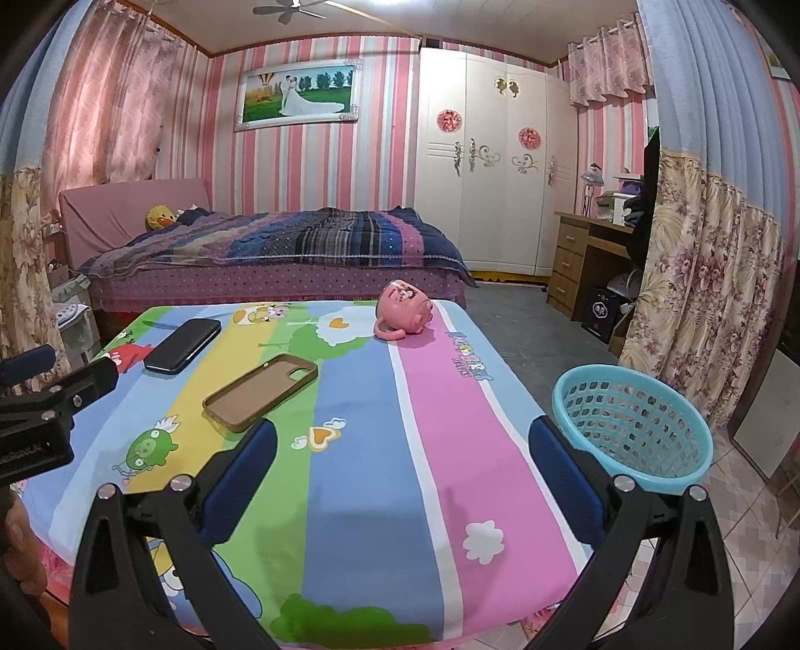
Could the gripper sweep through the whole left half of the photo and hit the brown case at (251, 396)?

yes

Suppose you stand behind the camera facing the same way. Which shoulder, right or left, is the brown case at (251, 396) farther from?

right

